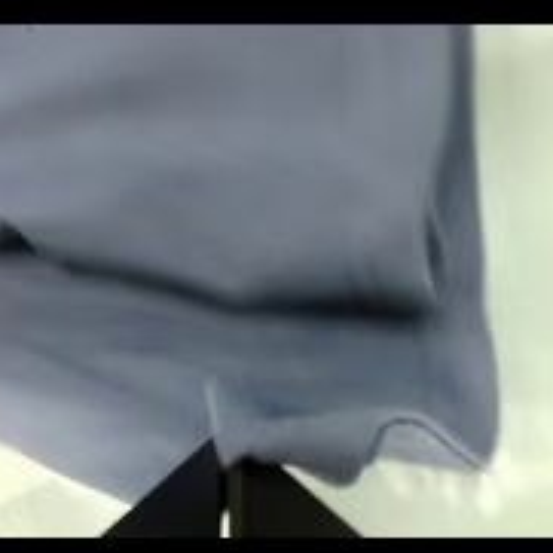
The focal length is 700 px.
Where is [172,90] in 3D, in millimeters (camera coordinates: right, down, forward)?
(-34, -61, 233)

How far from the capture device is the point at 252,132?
0.227m

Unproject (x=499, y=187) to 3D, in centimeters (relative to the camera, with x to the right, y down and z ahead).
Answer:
(6.0, -2.4, 19.6)

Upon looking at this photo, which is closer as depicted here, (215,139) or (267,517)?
(267,517)

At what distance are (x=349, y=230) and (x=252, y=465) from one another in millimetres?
87

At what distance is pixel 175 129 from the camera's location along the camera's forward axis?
0.239 metres

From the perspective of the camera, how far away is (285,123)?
0.220m

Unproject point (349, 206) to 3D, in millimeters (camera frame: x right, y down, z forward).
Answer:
(22, -22, 220)

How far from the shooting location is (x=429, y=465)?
24.4 cm

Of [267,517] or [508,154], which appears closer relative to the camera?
[267,517]

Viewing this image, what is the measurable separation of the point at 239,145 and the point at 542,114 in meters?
0.091

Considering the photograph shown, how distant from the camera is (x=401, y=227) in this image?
215mm

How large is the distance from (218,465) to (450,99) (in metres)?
0.113

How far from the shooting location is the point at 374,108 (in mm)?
205

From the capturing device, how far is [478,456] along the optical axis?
0.233 metres

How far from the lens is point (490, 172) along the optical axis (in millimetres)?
195

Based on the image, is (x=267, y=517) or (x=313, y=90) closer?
(x=267, y=517)

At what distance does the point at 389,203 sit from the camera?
0.701ft

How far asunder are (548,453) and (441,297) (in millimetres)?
58

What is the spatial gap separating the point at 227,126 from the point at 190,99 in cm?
1.5

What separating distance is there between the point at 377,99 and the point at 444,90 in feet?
0.063
